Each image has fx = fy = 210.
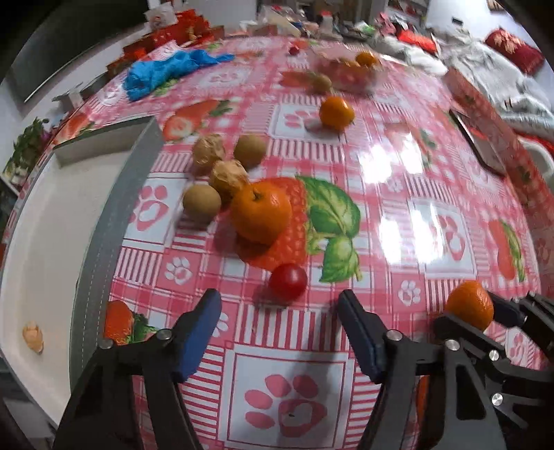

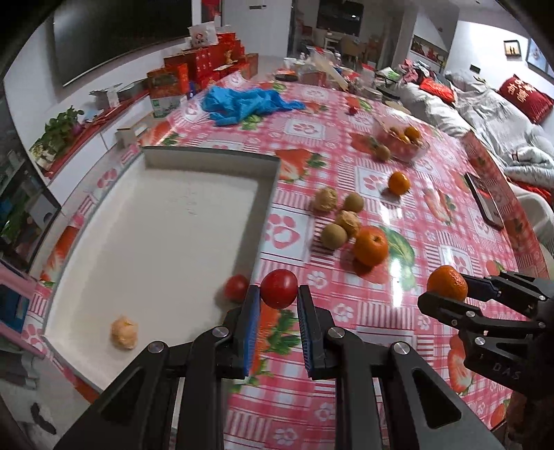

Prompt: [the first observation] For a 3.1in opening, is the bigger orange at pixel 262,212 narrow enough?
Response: yes

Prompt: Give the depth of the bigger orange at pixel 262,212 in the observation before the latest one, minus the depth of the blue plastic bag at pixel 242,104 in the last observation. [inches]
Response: -9.3

